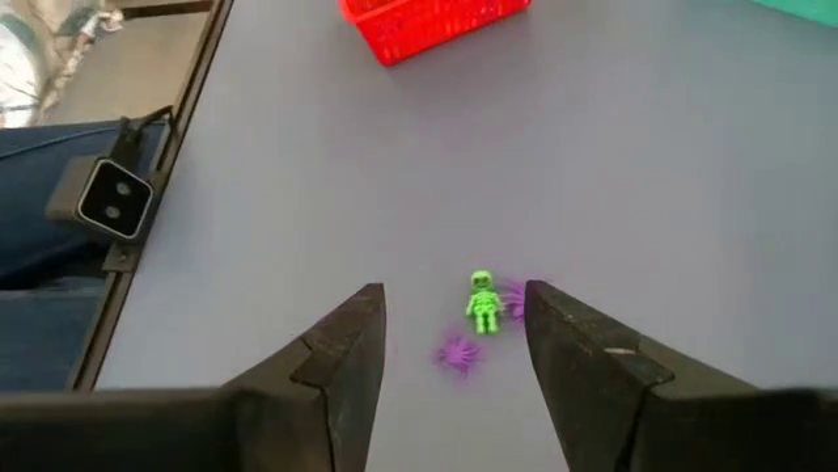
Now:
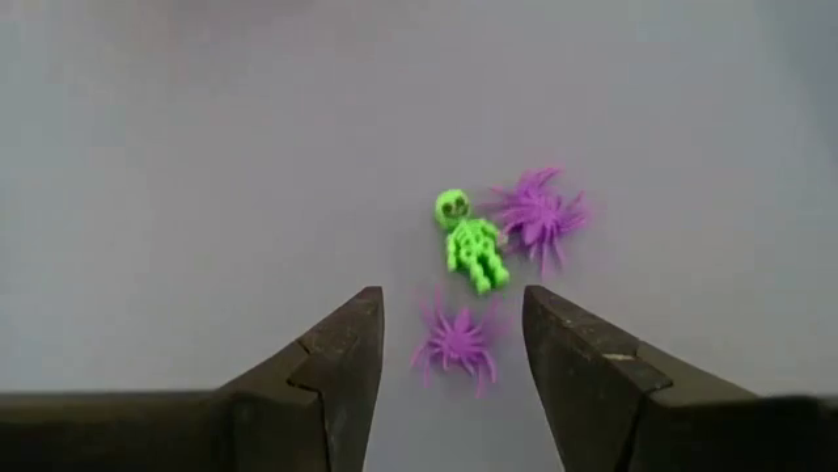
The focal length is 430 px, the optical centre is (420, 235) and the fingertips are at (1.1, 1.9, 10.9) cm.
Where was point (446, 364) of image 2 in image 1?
[448, 367]
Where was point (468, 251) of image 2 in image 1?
[479, 308]
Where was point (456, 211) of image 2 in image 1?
[481, 284]
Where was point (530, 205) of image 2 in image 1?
[523, 295]
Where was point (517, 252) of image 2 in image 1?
[508, 318]
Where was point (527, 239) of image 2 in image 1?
[515, 313]
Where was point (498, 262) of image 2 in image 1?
[493, 321]
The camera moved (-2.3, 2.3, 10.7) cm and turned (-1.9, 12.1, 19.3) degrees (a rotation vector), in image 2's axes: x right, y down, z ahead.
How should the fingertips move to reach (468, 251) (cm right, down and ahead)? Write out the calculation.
In image 1: (479, 308)
Lens distortion: small
Without the rotation = (479, 308) rotated by (1.9, -12.1, -19.3) degrees = (408, 285)
Shift in x = 408 - 468 = -60 px
Pixels from centre = 408 - 420 = -12 px
Depth = (focal length * move right - pixels from centre * move ahead) / shift = (430 * (-2.3) - (-12) * 10.7) / (-60) = (-989 - (-128.4)) / (-60) = -860.6 / (-60) = 14.3 cm
Right of the camera = (x - centre x) * depth / focal length = (468 - 420) * 14.3 / 430 = 1.6 cm
Down from the camera = (y - centre y) * depth / focal length = (251 - 235) * 14.3 / 430 = 0.5 cm
From the fingertips = (right, down, depth) - fingertips = (1.6, 0.5, 14.3) - (1.1, 1.9, 10.9) = (0.5, -1.4, 3.4) cm
Between the fingers? no
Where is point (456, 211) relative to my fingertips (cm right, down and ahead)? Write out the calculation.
In image 1: (481, 284)
Lens distortion: small
Without the rotation = (481, 284) rotated by (1.9, -12.1, -19.3) degrees = (402, 262)
Shift in x = 402 - 456 = -54 px
Pixels from centre = 402 - 420 = -18 px
Depth = (focal length * move right - pixels from centre * move ahead) / shift = (430 * (-2.3) - (-18) * 10.7) / (-54) = (-989 - (-192.6)) / (-54) = -796.4 / (-54) = 14.7 cm
Right of the camera = (x - centre x) * depth / focal length = (456 - 420) * 14.7 / 430 = 1.2 cm
Down from the camera = (y - centre y) * depth / focal length = (211 - 235) * 14.7 / 430 = -0.8 cm
From the fingertips = (right, down, depth) - fingertips = (1.2, -0.8, 14.7) - (1.1, 1.9, 10.9) = (0.1, -2.7, 3.8) cm
Between the fingers? no
